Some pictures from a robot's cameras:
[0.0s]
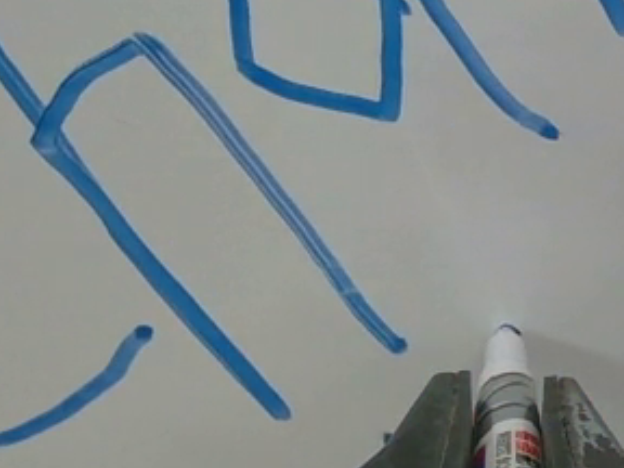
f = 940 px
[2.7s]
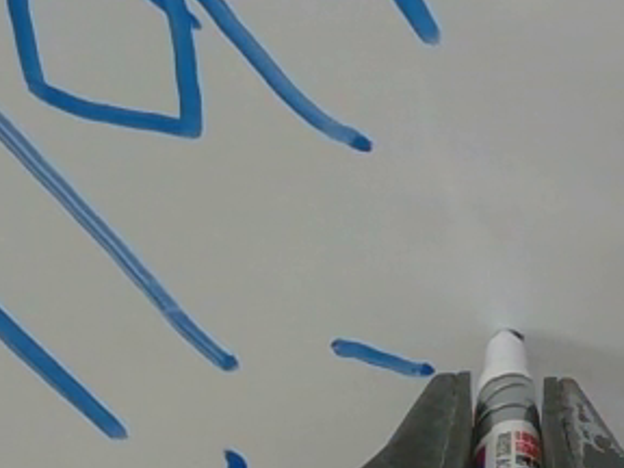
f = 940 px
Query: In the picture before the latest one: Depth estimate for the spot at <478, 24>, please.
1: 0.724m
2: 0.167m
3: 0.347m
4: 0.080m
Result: 2
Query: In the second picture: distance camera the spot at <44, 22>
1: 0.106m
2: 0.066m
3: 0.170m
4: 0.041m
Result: 3
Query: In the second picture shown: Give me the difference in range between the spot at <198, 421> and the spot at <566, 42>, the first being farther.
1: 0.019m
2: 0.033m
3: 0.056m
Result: 2
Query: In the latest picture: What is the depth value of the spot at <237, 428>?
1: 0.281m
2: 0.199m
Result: 2
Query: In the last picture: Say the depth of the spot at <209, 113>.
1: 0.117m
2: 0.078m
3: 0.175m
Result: 3
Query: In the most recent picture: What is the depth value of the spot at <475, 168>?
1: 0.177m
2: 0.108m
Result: 1
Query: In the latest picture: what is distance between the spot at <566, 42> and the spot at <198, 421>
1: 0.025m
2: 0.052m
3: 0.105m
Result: 3
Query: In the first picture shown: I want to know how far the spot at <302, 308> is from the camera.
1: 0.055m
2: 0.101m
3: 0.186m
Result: 3
